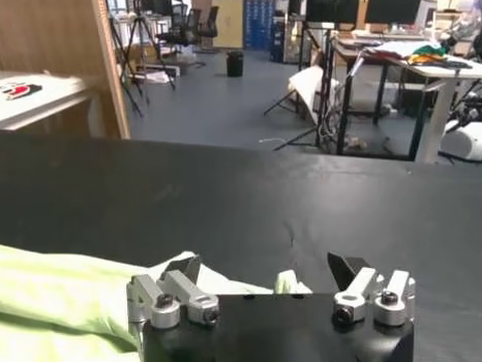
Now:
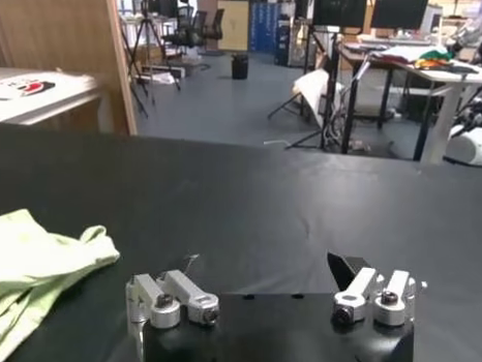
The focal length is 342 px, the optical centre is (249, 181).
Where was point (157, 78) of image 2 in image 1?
[152, 77]
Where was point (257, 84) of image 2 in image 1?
[252, 81]
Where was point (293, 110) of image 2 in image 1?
[288, 107]
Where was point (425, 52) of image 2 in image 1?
[419, 47]
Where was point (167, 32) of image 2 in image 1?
[161, 31]
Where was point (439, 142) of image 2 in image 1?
[433, 138]
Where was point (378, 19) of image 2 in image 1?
[372, 14]
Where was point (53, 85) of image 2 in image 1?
[40, 88]
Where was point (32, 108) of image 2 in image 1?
[17, 112]
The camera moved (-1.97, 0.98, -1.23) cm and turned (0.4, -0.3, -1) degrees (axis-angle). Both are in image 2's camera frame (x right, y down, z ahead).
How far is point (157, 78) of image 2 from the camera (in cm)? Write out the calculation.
Same point in image 1: (152, 77)
Lens distortion: small
Corrected for the turn = (152, 77) rotated by (-0.4, 0.3, 1) degrees = (156, 78)
Parallax in x = 156 - 157 = -1 px, too small to triangulate
Depth ≈ 467.6 cm
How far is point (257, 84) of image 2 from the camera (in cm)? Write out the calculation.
Same point in image 1: (252, 81)
Lens distortion: small
Corrected for the turn = (252, 81) rotated by (-0.4, 0.3, 1) degrees = (256, 84)
Parallax in x = 256 - 257 = -1 px, too small to triangulate
Depth ≈ 478.8 cm
